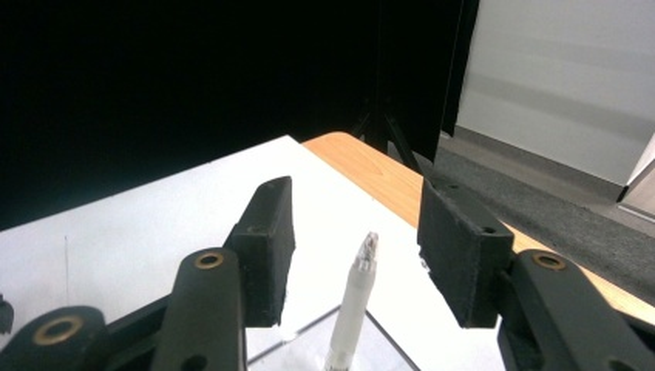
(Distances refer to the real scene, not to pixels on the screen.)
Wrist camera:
Based on this photo, what's the distance between point (x=152, y=265) and point (x=419, y=70)? -> 1077 mm
Point (x=331, y=175) — depth? -> 417 mm
In this picture, how far from the camera is the white pen-like stick @ (x=354, y=305)? -> 137 mm
Can you measure point (x=386, y=67) to the white pen-like stick @ (x=354, y=305)? -> 1255 mm
Which is at a greater distance from the camera, point (x=30, y=76) or point (x=419, y=70)? -> point (x=419, y=70)
